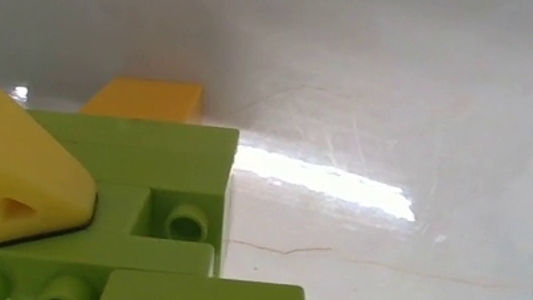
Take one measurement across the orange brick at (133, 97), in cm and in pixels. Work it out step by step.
Actual span ~ 3.4 cm
Edges: (95, 95), (201, 103)
Apparent span = sqrt((201 - 95)**2 + (103 - 95)**2) = 106 px
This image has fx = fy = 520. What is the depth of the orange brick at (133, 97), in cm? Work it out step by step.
Depth = focal length * actual span / apparent span = 520 * 3.4 / 106 = 16.7 cm
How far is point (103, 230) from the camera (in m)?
0.096
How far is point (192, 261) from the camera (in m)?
0.090
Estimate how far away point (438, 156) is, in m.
0.180
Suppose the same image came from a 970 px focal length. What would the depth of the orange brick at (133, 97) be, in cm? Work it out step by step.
Depth = focal length * actual span / apparent span = 970 * 3.4 / 106 = 31.1 cm
